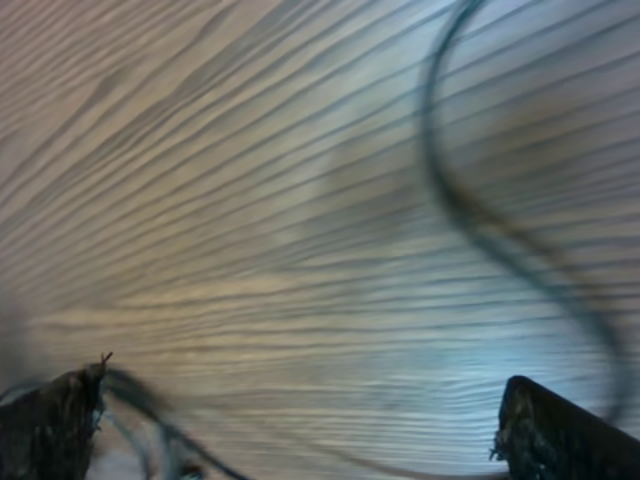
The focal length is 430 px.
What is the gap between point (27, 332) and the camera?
1.052 feet

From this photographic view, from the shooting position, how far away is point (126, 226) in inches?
9.77

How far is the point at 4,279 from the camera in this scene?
12.16 inches

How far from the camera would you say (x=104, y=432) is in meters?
0.328

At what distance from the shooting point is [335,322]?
0.720ft

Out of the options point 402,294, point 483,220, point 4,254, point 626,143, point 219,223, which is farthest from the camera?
point 4,254

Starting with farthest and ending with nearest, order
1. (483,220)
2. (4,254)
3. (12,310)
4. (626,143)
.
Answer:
(12,310), (4,254), (483,220), (626,143)

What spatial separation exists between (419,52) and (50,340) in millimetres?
317

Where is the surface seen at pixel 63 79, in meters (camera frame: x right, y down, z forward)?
(-0.140, -0.088, 0.228)

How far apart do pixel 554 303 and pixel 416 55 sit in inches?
4.48

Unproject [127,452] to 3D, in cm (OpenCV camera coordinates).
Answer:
(-14.8, 16.4, 32.6)

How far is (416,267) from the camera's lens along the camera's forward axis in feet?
0.640

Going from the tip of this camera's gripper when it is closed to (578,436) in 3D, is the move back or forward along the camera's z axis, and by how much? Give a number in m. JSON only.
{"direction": "back", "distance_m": 0.023}

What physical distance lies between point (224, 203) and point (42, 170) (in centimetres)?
13.0

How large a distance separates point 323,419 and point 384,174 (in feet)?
0.473

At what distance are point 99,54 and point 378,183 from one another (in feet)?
0.516

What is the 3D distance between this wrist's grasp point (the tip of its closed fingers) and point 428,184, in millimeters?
114

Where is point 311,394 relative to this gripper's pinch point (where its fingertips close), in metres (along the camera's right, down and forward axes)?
(-0.001, 0.051, 0.146)

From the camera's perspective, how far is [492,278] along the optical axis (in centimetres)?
18.5

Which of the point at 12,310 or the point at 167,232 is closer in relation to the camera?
the point at 167,232

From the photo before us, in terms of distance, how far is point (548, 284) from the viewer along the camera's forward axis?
0.178 meters

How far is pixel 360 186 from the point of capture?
19.1cm

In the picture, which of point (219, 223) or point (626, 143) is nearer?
point (626, 143)

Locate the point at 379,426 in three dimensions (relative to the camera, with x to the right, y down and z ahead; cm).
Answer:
(3.2, 9.9, 23.2)

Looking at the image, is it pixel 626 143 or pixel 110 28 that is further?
pixel 110 28

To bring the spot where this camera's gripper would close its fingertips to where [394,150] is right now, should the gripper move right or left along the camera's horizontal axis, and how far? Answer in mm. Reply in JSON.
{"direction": "right", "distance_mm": 34}

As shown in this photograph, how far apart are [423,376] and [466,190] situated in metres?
0.094
